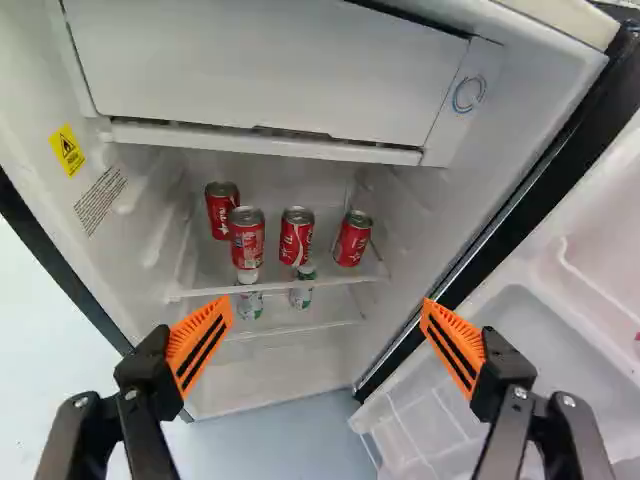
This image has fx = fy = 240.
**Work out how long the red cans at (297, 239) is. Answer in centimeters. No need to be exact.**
11 cm

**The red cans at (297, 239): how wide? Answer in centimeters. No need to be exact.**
5 cm

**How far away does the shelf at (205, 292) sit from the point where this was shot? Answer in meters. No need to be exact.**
0.39 m

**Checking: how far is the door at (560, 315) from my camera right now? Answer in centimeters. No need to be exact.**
19 cm

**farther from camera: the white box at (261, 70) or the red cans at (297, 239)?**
the red cans

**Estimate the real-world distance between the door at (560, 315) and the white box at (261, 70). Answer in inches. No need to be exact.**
13 in

